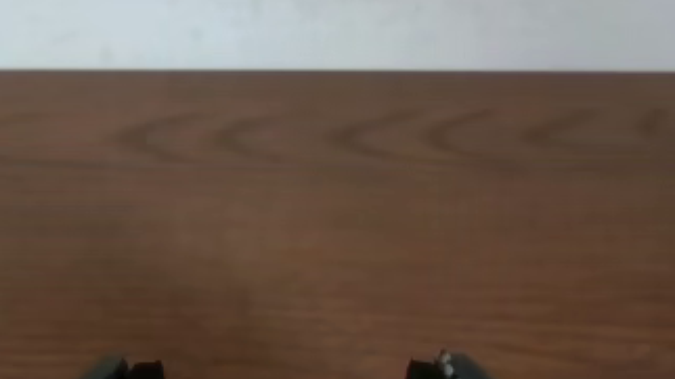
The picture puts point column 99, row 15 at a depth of 63 centimeters.
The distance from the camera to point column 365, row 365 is 50 centimeters.
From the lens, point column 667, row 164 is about 70 centimeters away.
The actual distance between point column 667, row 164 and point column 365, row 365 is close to 40 centimeters.
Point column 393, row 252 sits 57 centimeters from the camera.
